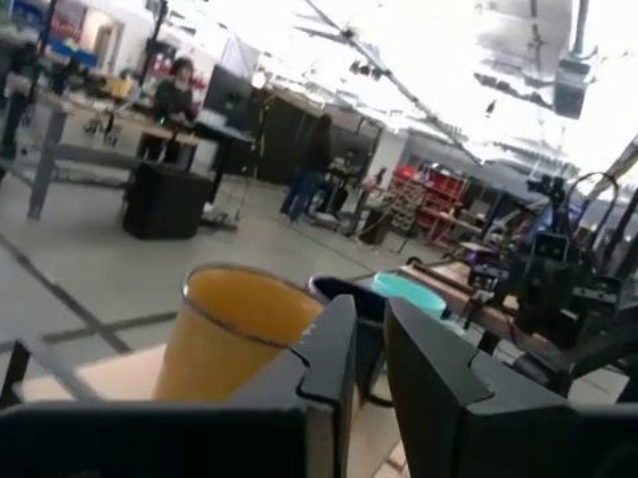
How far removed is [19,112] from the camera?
140.25 inches

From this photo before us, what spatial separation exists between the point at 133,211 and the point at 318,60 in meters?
2.941

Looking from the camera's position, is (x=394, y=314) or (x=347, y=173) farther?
(x=347, y=173)

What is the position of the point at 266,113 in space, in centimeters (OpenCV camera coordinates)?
(-64.2, -155.0, 535.6)

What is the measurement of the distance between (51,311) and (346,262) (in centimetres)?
342.6

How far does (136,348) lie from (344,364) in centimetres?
238.8

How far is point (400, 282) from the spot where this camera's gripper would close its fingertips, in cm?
42.2

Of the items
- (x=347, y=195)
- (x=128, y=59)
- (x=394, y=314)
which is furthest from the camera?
(x=347, y=195)

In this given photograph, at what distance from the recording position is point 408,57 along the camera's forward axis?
16.807 feet

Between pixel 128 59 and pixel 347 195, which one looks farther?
pixel 347 195

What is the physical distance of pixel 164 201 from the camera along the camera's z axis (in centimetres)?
372.1

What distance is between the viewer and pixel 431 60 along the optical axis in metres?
5.067

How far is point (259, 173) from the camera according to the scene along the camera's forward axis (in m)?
5.488

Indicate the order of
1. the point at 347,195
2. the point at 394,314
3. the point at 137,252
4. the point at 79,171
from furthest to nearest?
the point at 347,195 > the point at 79,171 > the point at 137,252 > the point at 394,314

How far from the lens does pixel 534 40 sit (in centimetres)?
400.9

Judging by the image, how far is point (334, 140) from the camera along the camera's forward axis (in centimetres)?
561.6

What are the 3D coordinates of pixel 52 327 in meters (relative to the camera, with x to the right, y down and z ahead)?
(-1.289, 0.429, 2.119)

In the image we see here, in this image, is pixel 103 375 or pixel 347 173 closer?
pixel 103 375

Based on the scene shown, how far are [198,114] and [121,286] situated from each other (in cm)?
216.5

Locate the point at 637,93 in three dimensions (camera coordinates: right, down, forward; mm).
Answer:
(2908, -1330, 3783)

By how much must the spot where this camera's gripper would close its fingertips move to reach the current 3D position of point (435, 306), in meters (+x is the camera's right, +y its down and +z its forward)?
(0.117, 0.056, 0.372)

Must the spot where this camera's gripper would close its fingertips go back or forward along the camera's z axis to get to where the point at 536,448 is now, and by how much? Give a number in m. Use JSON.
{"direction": "back", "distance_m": 0.068}

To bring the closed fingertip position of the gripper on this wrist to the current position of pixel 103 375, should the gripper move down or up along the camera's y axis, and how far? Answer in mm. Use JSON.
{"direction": "down", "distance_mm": 76}

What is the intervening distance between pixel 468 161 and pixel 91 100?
407.5 centimetres

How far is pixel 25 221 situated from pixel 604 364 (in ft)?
11.931

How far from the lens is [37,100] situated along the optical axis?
3234 millimetres

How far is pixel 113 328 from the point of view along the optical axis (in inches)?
90.49
